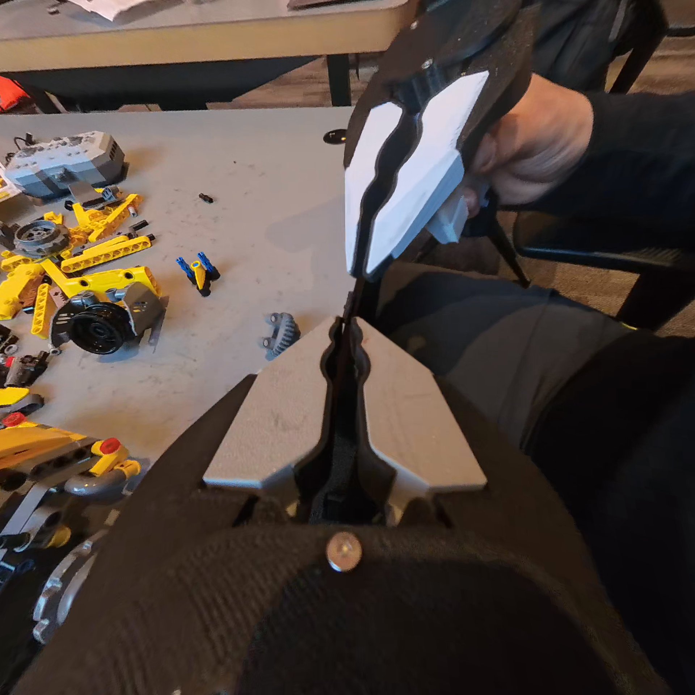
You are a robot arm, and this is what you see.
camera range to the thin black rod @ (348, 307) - 16 centimeters.
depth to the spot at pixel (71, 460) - 14 centimeters.
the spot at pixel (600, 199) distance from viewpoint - 22 centimeters.
